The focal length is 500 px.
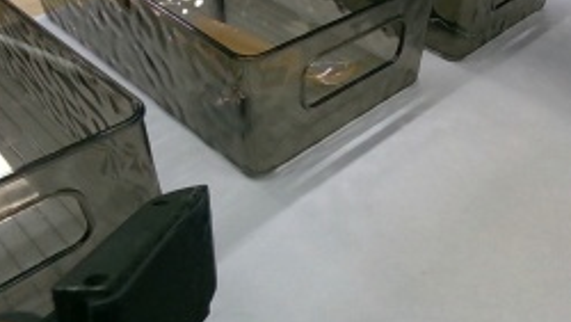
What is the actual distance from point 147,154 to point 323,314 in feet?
0.327

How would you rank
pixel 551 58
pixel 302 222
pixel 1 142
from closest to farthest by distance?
pixel 302 222
pixel 1 142
pixel 551 58

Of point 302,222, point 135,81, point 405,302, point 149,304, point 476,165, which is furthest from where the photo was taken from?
point 135,81

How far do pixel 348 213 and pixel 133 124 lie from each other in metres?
0.115

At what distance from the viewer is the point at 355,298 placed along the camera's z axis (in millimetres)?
220

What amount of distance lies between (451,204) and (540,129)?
9.8cm

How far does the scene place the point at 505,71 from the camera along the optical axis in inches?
13.88

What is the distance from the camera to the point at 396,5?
0.903 feet

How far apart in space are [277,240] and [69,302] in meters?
0.182

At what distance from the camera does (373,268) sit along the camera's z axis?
0.757 ft

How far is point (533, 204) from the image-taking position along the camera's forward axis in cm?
25.6

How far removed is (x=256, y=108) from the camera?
245 mm

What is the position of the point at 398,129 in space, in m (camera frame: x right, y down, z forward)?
(0.072, -0.020, 0.306)

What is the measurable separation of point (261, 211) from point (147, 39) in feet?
0.383

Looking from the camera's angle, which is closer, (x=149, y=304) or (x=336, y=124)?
(x=149, y=304)

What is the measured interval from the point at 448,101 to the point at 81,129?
8.82 inches

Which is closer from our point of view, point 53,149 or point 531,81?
point 53,149

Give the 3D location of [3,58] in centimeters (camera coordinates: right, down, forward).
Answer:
(-17.2, -6.3, 33.6)

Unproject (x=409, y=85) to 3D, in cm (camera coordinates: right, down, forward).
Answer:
(8.8, -5.3, 34.0)

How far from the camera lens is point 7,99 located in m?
0.331

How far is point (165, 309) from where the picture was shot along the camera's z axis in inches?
3.07

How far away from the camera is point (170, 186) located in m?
0.275

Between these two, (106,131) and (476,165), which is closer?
(106,131)
